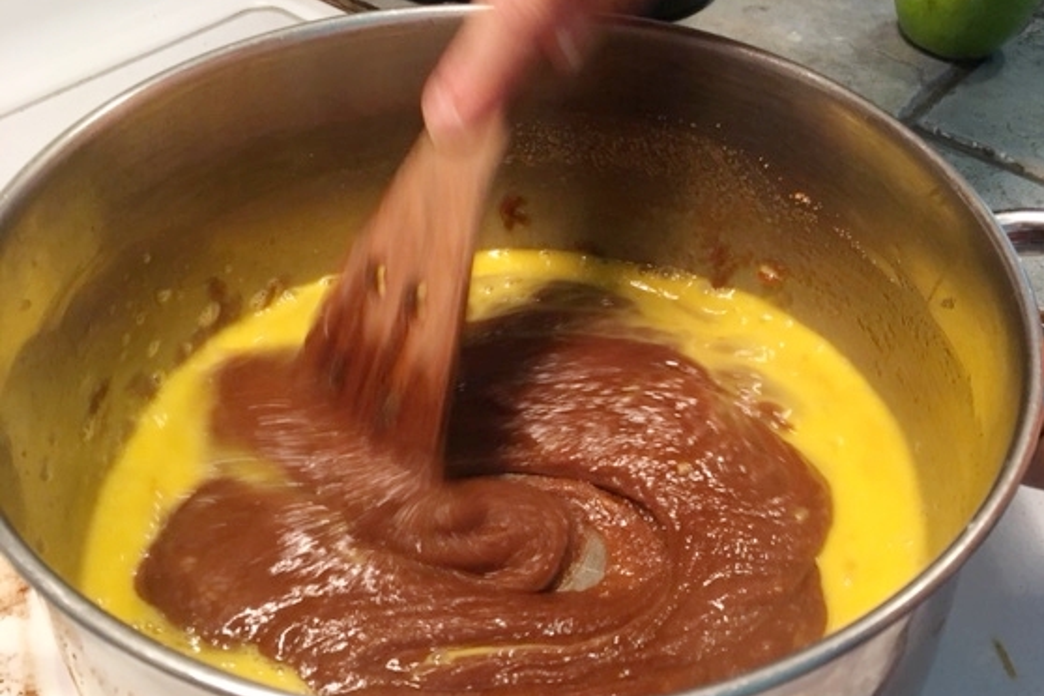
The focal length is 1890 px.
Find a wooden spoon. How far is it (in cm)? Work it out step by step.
Location: (410, 290)
Opposite edges: (373, 425), (496, 115)
Size in the image = √((496 − 373)² + (425 − 115)²) = 334 px
True size ≈ 8.6 cm
Distance from the camera = focal length × true size / size in the image = 1890 × 8.6 / 334 = 48.7 cm
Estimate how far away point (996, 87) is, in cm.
63.2
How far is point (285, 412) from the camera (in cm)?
52.8
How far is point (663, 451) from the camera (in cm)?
52.3
